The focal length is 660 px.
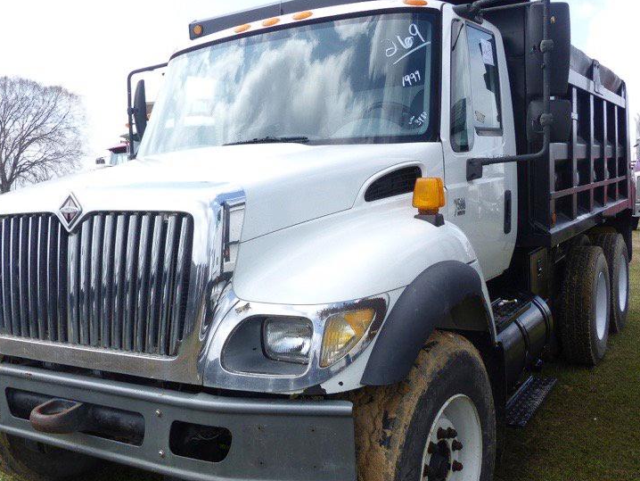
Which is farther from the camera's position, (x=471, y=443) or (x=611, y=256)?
(x=611, y=256)

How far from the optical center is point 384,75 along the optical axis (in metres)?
3.49

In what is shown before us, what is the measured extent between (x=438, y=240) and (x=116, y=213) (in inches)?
53.7

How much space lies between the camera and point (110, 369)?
2468 mm

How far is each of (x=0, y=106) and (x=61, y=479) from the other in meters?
58.6

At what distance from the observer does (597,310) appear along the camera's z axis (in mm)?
5955

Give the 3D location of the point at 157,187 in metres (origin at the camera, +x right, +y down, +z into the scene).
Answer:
(-0.63, -0.20, 2.52)

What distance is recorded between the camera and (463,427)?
115 inches

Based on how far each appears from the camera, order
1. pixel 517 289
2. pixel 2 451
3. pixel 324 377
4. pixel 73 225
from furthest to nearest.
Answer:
pixel 517 289 → pixel 2 451 → pixel 73 225 → pixel 324 377

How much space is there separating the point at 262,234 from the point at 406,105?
1.33 m

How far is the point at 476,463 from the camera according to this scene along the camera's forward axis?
2904 millimetres

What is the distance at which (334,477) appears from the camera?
2.17 m

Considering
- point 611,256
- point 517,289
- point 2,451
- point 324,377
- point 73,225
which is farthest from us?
point 611,256

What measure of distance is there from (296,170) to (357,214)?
1.31 feet

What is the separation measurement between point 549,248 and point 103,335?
12.6ft

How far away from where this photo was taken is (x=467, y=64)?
3841mm

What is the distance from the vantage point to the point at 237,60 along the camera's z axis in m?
3.88

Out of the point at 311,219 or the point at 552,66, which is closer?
the point at 311,219

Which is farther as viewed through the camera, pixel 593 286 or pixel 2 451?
pixel 593 286

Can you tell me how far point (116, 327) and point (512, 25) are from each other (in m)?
3.44

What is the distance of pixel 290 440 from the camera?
2.16 metres

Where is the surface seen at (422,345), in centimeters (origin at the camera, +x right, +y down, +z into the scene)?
(38, 39, 246)

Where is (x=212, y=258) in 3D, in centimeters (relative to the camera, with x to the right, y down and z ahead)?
(-38, 6, 231)
